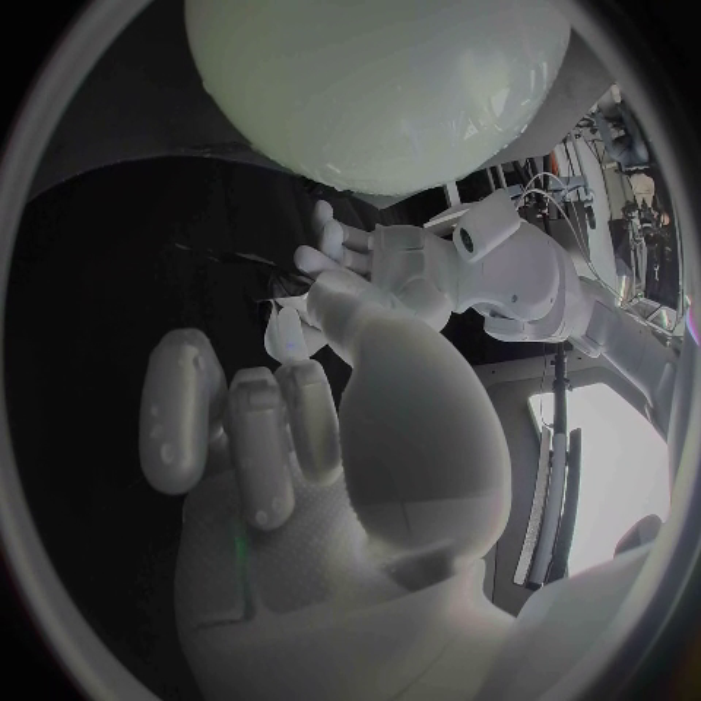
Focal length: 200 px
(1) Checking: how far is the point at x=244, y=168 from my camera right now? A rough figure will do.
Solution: 21 cm.
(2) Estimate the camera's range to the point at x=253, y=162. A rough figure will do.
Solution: 21 cm.
